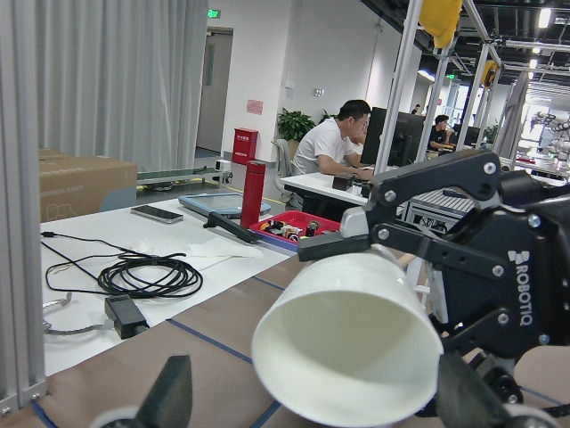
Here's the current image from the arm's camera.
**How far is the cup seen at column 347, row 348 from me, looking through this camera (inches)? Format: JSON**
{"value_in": 7.9}

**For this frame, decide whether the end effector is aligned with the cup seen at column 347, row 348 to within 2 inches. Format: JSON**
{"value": true}

